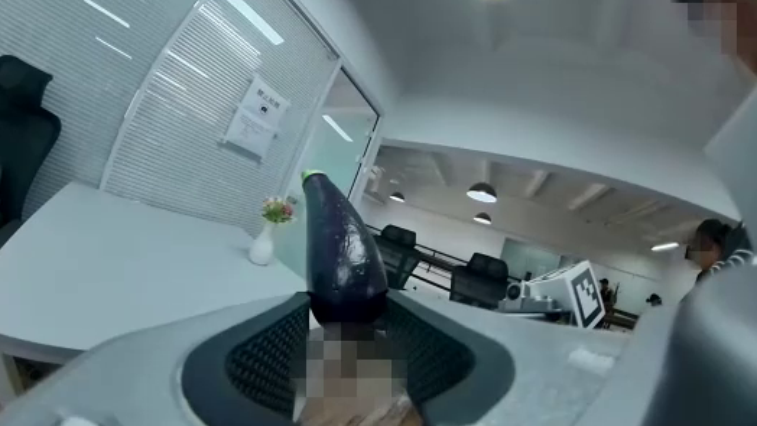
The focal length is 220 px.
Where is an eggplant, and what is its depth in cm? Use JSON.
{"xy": [338, 249], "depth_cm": 11.2}
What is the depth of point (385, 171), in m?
6.924
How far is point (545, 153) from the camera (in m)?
1.640
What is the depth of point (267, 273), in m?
0.853
